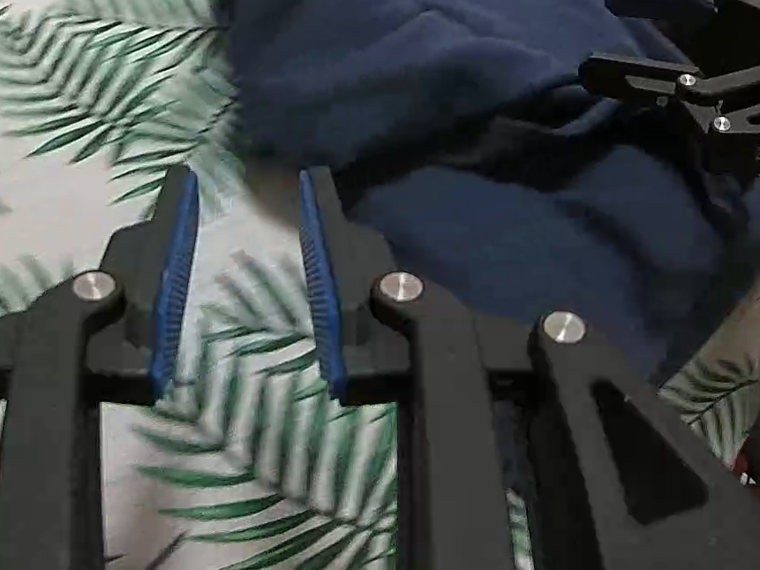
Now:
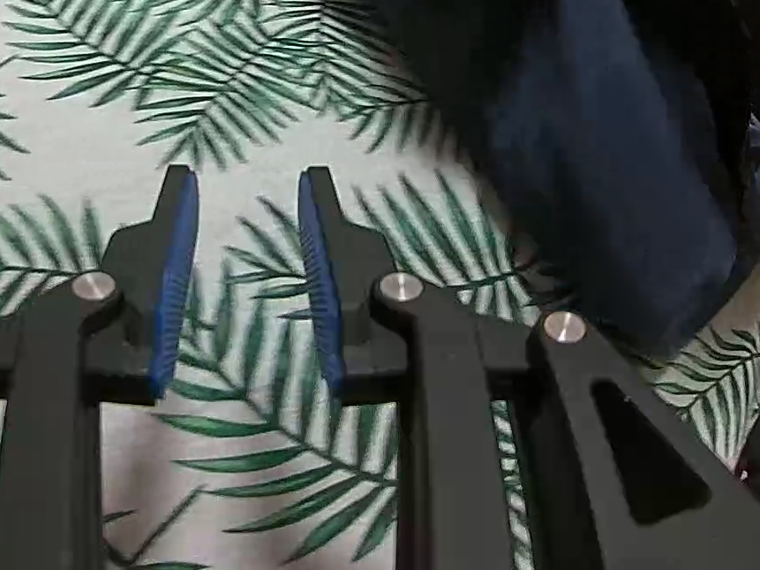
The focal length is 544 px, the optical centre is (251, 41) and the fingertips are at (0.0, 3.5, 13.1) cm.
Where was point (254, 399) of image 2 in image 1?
[234, 450]
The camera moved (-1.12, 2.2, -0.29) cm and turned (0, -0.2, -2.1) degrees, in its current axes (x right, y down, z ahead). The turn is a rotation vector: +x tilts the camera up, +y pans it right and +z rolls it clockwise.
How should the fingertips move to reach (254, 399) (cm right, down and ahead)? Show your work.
In image 1: (234, 450)
Lens distortion: too large to triangulate
Depth by eye ≈ 14.8 cm
Right of the camera ≈ 0.1 cm
Down from the camera ≈ 11.5 cm
Offset = (right, down, depth) - fingertips = (0.1, 11.5, 14.8) - (0.0, 3.5, 13.1) = (0.1, 8.0, 1.7) cm
Between the fingers? no
